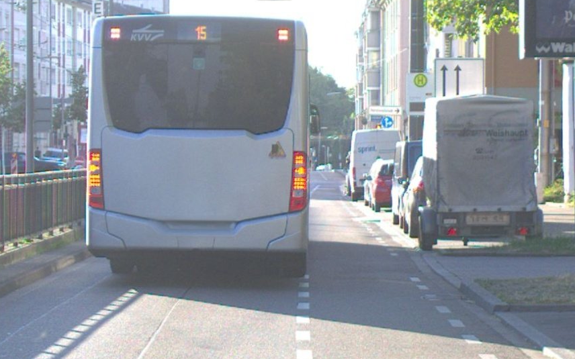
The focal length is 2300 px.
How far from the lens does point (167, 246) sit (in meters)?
25.5

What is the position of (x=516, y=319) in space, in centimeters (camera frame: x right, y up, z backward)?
(219, -133, -2203)

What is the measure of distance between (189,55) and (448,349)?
7.90 meters

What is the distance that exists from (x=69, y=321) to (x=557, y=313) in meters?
4.86

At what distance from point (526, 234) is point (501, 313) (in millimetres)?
14336

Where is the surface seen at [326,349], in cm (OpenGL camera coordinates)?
(31, -135, -1834)

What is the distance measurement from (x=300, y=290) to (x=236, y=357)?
865 cm

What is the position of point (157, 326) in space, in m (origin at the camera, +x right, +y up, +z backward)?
(-1.14, -1.27, -20.05)

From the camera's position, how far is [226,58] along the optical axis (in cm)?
2548

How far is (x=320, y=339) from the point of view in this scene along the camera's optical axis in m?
19.3

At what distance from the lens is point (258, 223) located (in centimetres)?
2538

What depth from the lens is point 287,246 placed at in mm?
25443

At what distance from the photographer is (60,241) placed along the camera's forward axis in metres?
31.8

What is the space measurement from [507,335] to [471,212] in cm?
1729

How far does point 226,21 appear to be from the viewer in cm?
2547

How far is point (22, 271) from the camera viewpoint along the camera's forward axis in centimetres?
2672

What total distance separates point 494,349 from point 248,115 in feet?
24.6

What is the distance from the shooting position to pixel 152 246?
25491 mm
